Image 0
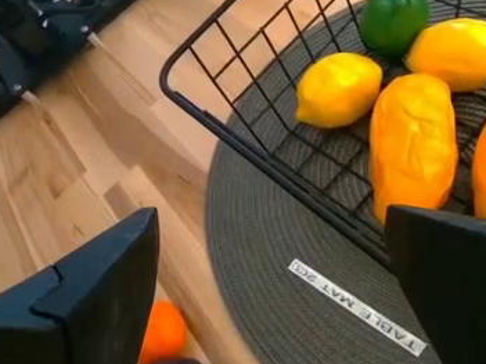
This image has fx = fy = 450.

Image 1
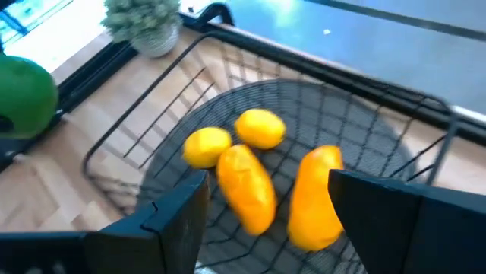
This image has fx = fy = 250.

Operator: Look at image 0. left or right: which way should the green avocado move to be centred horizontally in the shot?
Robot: left
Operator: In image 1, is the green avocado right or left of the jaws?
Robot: left
